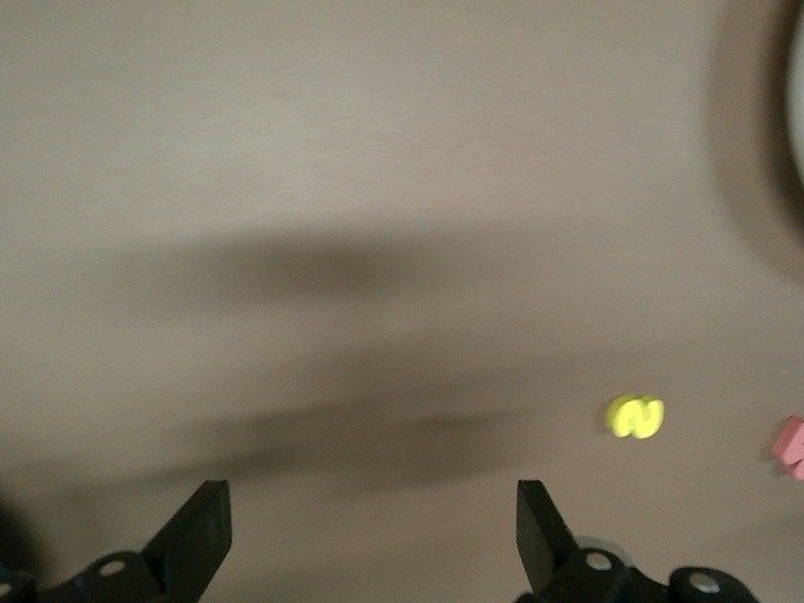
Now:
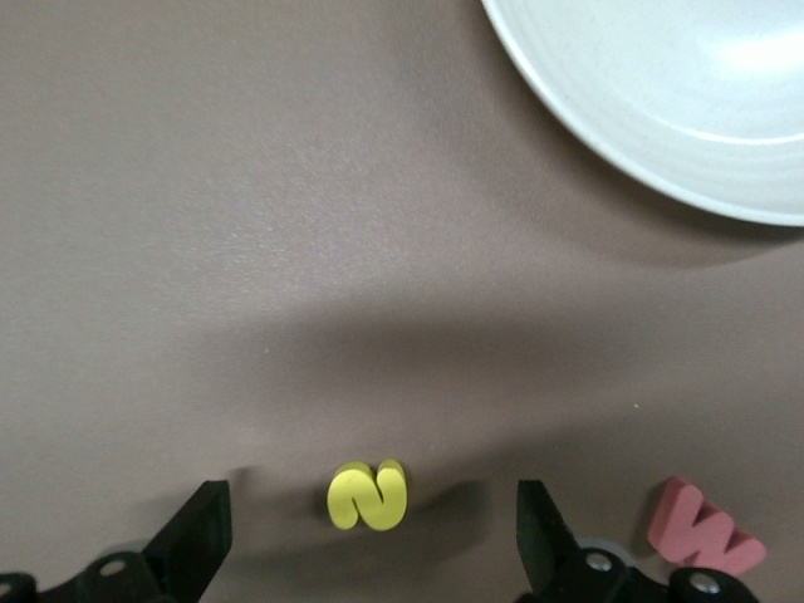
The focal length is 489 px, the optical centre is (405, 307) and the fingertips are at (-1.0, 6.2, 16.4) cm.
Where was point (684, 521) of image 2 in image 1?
[800, 443]
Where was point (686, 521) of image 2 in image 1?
[801, 443]
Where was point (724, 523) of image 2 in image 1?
out of view
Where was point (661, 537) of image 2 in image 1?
[784, 451]
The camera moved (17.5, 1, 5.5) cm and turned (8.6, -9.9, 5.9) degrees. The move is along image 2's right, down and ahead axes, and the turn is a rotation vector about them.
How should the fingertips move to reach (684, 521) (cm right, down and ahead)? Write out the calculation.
Match in image 1: (800, 443)
Lens distortion: small
Without the rotation = (800, 443) rotated by (-8.6, 9.9, -5.9) degrees = (1014, 503)
Parallax in x = 1014 - 684 = 330 px
Pixels from centre = 1014 - 405 = 609 px
Depth = (focal length × move right - pixels from centre × move ahead) / parallax = (489 × 17.5 - 609 × 5.5) / 330 = (8557.5 - 3349.5) / 330 = 5208 / 330 = 15.8 cm
Right of the camera = (x - centre x) × depth / focal length = (684 - 405) × 15.8 / 489 = 9.0 cm
Down from the camera = (y - centre y) × depth / focal length = (521 - 307) × 15.8 / 489 = 6.9 cm
From the fingertips = (right, down, depth) - fingertips = (9.0, 6.9, 15.8) - (-1.0, 6.2, 16.4) = (10.0, 0.7, -0.6) cm
Would the fingertips close on that exact spot? no
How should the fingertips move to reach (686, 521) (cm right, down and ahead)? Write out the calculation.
Match in image 1: (801, 443)
Lens distortion: small
Without the rotation = (801, 443) rotated by (-8.6, 9.9, -5.9) degrees = (1016, 503)
Parallax in x = 1016 - 686 = 330 px
Pixels from centre = 1016 - 405 = 611 px
Depth = (focal length × move right - pixels from centre × move ahead) / parallax = (489 × 17.5 - 611 × 5.5) / 330 = (8557.5 - 3360.5) / 330 = 5197 / 330 = 15.7 cm
Right of the camera = (x - centre x) × depth / focal length = (686 - 405) × 15.7 / 489 = 9.0 cm
Down from the camera = (y - centre y) × depth / focal length = (521 - 307) × 15.7 / 489 = 6.9 cm
From the fingertips = (right, down, depth) - fingertips = (9.0, 6.9, 15.7) - (-1.0, 6.2, 16.4) = (10.0, 0.7, -0.7) cm
Would the fingertips close on that exact spot? no
